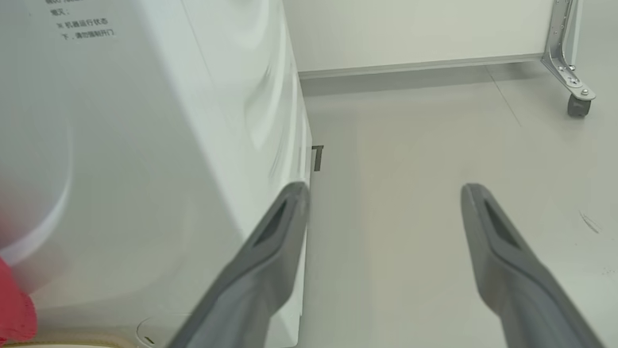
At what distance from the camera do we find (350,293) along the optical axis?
0.555 m

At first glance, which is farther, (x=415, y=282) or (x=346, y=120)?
(x=346, y=120)

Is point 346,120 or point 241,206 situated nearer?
point 241,206

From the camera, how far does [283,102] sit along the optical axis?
23.64 inches

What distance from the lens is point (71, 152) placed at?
29.6 centimetres

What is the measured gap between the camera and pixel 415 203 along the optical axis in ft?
2.234

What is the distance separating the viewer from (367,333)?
50.1 cm

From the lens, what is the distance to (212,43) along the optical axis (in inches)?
13.15

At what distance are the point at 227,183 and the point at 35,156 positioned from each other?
13.6cm

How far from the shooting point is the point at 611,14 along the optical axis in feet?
4.134

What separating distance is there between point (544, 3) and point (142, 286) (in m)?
0.975

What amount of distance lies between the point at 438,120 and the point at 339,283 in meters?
0.493

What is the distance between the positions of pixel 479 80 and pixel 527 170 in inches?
15.46

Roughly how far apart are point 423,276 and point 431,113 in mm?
479

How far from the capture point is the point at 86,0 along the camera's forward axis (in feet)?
0.752

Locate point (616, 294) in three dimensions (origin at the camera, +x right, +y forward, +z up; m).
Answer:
(0.423, 0.470, -0.167)

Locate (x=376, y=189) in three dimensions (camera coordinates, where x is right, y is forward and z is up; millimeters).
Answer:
(127, 726, -31)

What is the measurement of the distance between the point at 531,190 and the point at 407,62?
456 mm

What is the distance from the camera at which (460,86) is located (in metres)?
0.997

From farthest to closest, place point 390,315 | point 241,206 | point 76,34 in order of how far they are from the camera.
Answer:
point 390,315
point 241,206
point 76,34

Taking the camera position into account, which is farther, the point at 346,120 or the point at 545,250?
the point at 346,120

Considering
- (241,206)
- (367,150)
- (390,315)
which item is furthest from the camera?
(367,150)

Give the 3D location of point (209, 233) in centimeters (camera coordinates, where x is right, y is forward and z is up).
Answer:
(-8.4, 34.6, -5.2)
